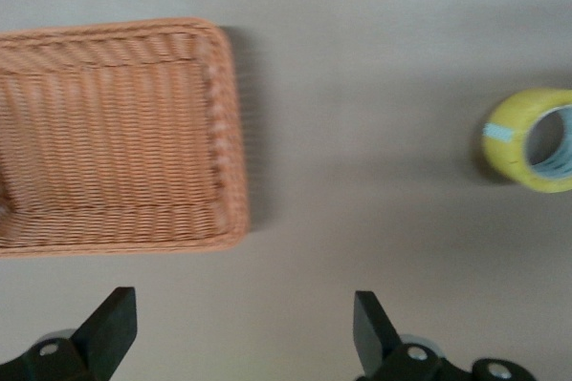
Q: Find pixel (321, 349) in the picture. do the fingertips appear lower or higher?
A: Higher.
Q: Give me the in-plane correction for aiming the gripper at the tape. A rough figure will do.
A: Right: 27 cm; up: 9 cm.
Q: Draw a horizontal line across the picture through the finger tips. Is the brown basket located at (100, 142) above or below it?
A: Above.
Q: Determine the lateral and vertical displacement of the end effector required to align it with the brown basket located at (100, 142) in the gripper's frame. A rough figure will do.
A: Left: 19 cm; up: 7 cm.
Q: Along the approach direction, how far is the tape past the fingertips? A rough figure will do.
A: 24 cm.
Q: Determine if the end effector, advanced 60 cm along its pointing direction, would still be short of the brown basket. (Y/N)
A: N.
